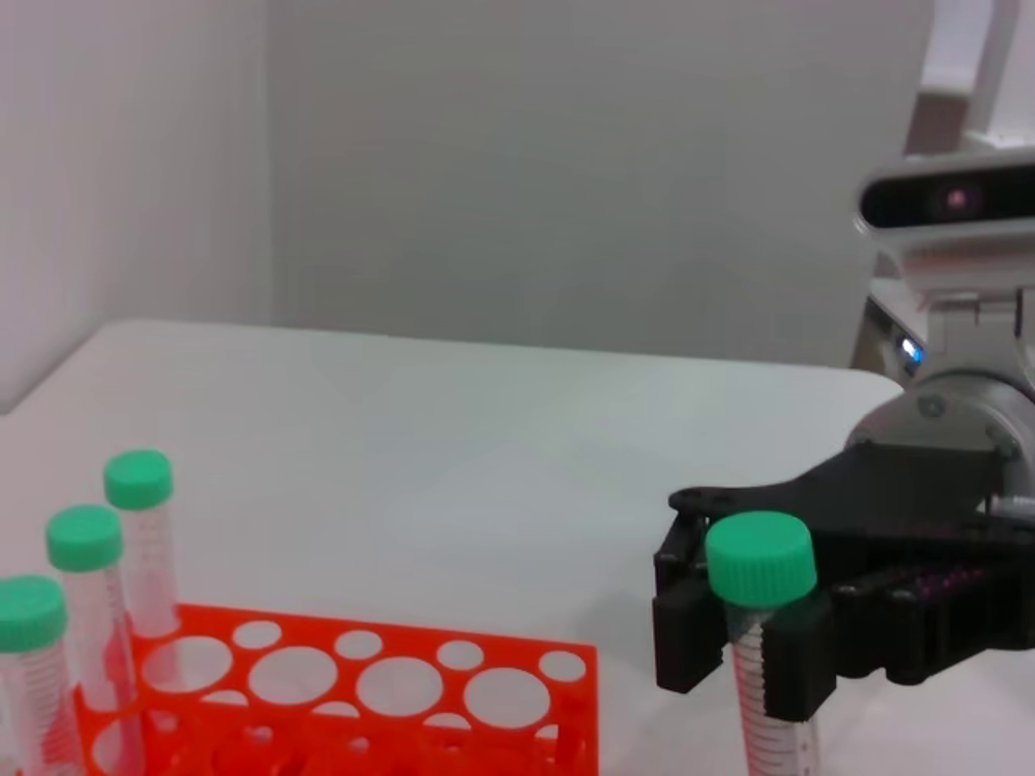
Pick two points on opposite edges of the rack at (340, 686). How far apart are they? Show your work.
Actual size ≈ 15.0 cm
Opposite edges: (141, 689), (597, 689)
Apparent size = 597 - 141 = 456 px
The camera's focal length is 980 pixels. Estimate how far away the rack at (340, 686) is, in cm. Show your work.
Depth = focal length · actual size / apparent size = 980 · 15.0 / 456 = 32.2 cm
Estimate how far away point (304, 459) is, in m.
0.619
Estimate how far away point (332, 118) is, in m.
1.105
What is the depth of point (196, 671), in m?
0.440
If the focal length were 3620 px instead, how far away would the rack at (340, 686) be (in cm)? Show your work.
Depth = focal length · actual size / apparent size = 3620 · 15.0 / 456 = 119.1 cm
